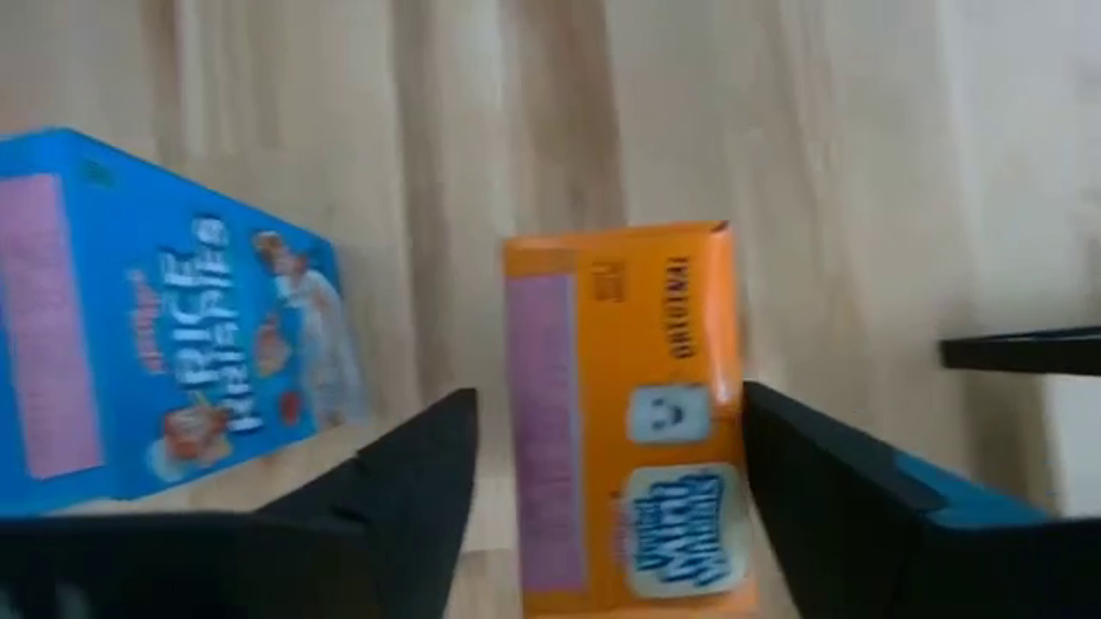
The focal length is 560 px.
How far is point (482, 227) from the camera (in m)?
0.22
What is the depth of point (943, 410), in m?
0.22
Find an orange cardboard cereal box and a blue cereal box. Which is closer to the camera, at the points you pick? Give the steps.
Orange cardboard cereal box: at (625, 367), depth ≈ 9.6 cm
Blue cereal box: at (178, 355), depth ≈ 12.3 cm
Comparison: 9.6 < 12.3
Closer: orange cardboard cereal box
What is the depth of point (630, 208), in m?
0.22
